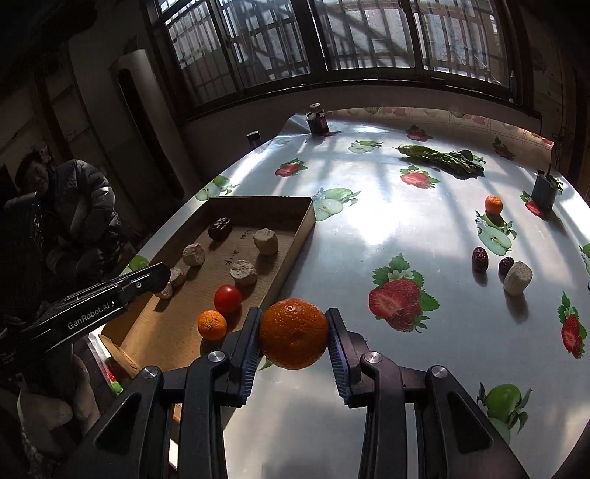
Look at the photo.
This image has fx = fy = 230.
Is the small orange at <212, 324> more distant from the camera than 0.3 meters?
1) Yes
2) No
2
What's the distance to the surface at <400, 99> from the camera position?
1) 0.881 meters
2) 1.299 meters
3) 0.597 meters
1
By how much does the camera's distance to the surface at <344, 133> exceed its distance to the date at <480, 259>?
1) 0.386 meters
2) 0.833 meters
1
